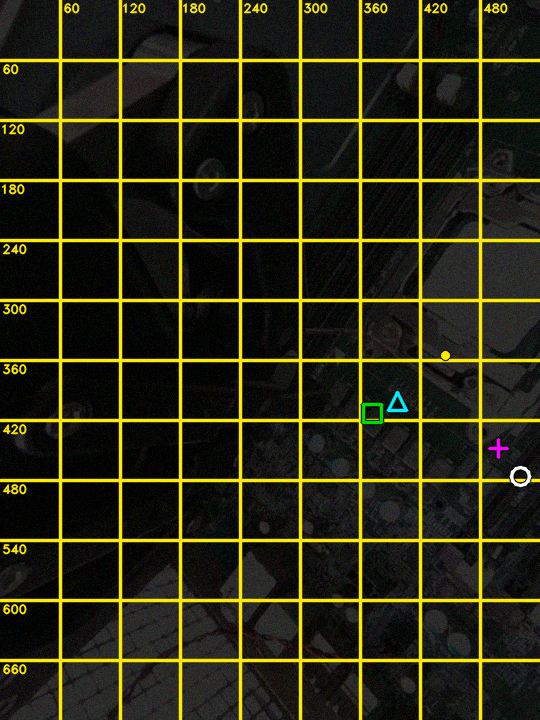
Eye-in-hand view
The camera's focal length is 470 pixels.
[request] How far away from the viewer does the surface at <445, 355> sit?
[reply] 182 mm
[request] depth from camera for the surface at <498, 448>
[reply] 172 mm
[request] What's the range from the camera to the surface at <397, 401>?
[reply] 195 mm
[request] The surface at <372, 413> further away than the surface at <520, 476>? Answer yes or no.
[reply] yes
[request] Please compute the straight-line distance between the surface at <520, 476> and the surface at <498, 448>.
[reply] 12 mm
